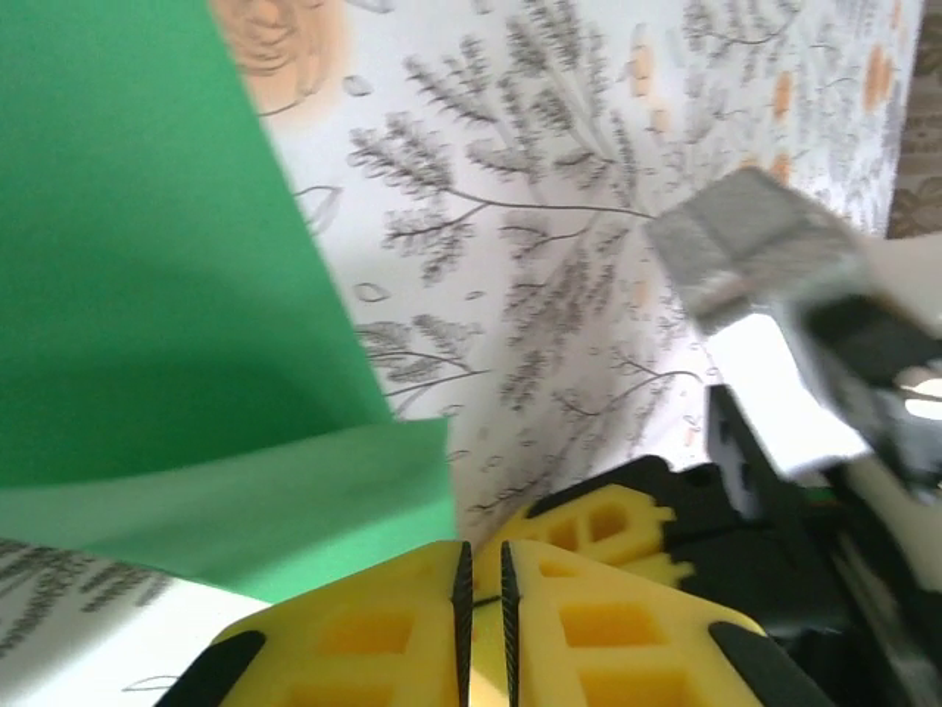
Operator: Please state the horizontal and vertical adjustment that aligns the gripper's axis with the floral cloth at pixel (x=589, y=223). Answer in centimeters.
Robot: It's 3 centimeters right and 3 centimeters up in the gripper's frame.
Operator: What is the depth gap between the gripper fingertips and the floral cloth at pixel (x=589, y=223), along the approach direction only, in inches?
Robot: 4 inches ahead.
